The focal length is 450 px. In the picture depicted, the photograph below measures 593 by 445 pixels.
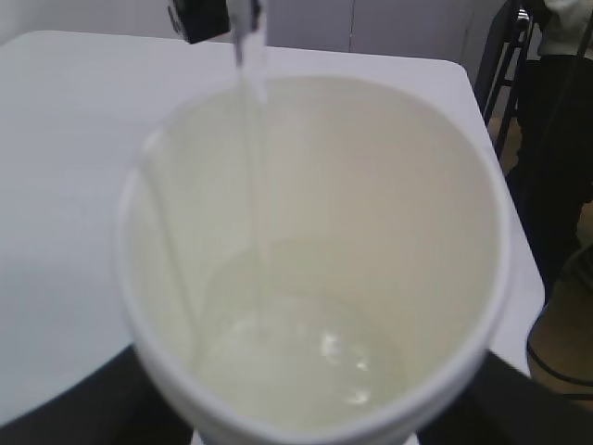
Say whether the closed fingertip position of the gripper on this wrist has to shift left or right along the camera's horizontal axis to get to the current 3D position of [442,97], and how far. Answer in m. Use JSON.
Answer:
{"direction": "right", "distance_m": 0.156}

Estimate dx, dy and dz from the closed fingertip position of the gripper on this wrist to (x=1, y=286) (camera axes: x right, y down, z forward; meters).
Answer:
(-0.181, 0.016, 0.158)

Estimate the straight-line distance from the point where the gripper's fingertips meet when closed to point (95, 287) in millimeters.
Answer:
202

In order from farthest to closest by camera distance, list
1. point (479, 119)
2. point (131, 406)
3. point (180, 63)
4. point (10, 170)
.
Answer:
point (180, 63), point (479, 119), point (10, 170), point (131, 406)

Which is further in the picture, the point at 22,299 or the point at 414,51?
the point at 414,51

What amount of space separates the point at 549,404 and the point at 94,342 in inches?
9.33

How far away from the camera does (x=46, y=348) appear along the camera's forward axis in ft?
0.807

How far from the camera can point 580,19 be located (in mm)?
889

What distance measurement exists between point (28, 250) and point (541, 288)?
32.8 centimetres

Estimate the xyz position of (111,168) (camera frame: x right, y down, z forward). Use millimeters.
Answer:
(-153, -32, 380)

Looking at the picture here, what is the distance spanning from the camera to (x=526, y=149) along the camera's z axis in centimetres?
91.3

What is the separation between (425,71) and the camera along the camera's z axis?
55.1 cm

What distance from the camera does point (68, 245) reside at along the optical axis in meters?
0.308

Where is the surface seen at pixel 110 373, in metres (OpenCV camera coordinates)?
(-0.033, 0.030, 0.082)

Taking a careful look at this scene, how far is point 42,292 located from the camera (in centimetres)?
27.6

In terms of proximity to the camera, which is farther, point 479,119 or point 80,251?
point 479,119

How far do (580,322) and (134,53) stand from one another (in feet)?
3.655

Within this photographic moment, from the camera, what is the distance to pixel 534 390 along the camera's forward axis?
0.244ft

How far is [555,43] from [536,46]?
0.287 feet

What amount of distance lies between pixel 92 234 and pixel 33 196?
71 millimetres

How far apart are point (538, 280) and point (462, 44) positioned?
4.452 ft

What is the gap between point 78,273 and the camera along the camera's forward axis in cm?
28.8

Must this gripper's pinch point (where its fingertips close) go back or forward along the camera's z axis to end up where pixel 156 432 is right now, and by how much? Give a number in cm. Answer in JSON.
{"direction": "back", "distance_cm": 4.4}

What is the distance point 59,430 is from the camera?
0.064 metres

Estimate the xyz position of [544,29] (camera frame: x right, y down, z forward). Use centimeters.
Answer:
(51.6, -37.1, 95.8)

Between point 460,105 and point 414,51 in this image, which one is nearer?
point 460,105

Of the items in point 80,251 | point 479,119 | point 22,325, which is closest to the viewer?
point 22,325
